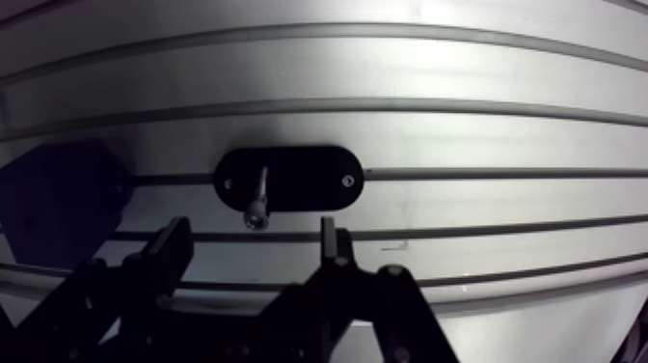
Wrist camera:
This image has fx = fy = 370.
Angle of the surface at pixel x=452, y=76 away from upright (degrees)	90
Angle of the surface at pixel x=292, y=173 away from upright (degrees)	85
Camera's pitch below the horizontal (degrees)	67
